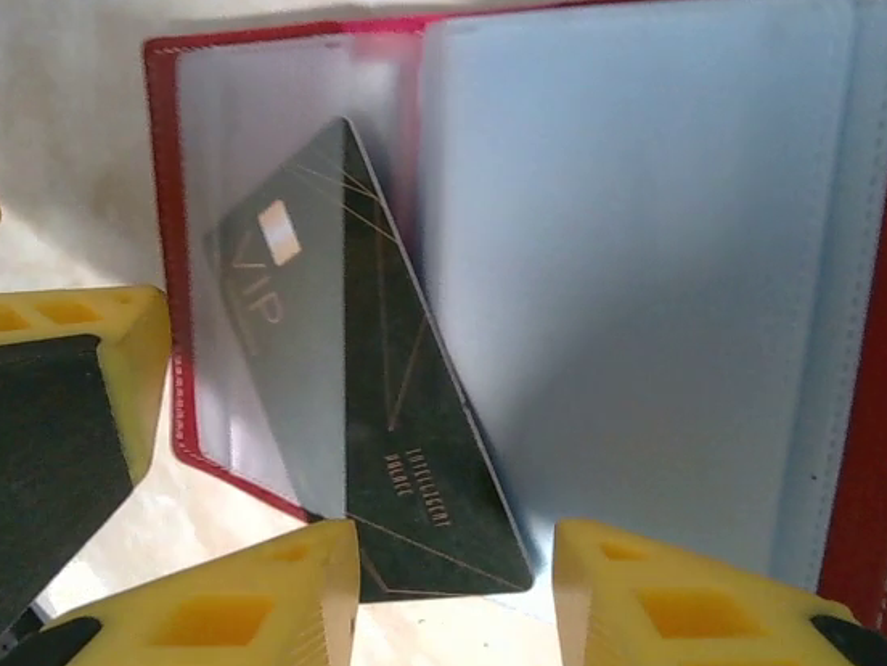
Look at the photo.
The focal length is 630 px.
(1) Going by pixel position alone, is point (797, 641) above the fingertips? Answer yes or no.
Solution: No.
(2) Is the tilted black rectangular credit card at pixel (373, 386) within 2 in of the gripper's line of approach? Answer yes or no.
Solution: Yes.
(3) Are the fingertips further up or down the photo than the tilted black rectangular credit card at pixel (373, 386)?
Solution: Down.
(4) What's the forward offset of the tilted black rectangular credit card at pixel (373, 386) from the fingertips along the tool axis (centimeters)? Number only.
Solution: 3.1
